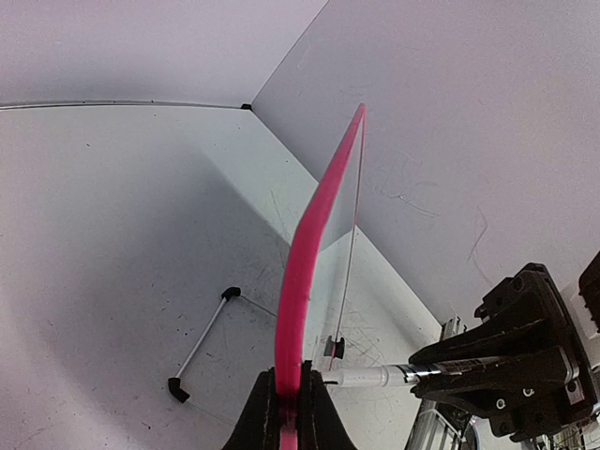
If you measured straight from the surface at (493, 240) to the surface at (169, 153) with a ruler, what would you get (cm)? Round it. The distance of the surface at (493, 240) from the surface at (169, 153) is about 64 cm.
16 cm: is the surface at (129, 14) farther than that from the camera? yes
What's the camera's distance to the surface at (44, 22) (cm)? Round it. The surface at (44, 22) has a depth from the camera of 29 cm.
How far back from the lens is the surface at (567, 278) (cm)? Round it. Measured from the camera, the surface at (567, 278) is 49 cm away.
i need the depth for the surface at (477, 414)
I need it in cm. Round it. From the lens, the surface at (477, 414) is about 14 cm away.
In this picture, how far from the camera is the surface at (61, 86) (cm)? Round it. Along the camera's viewing axis, the surface at (61, 86) is 39 cm out.
